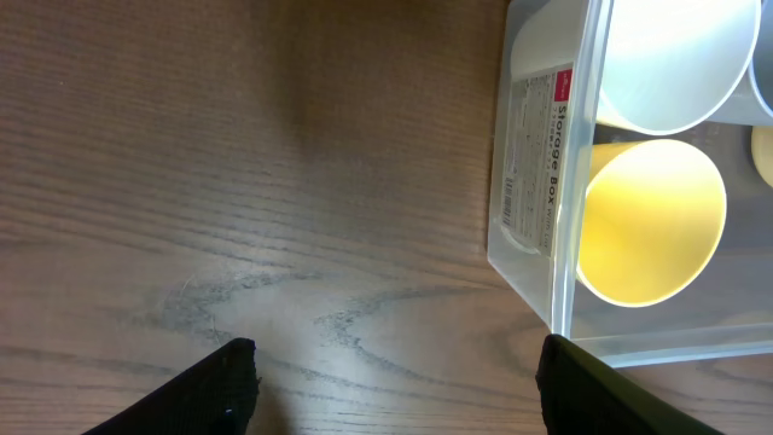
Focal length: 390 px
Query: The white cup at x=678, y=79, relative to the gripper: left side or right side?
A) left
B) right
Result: B) right
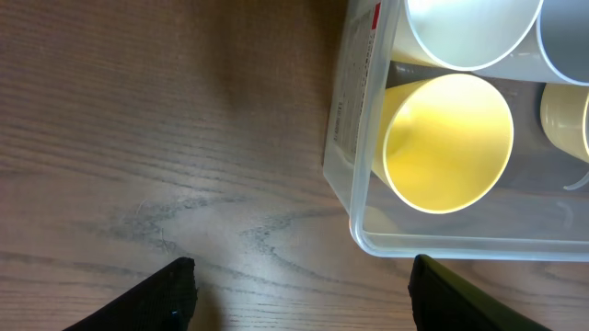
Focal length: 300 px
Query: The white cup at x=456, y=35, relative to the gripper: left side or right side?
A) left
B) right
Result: B) right
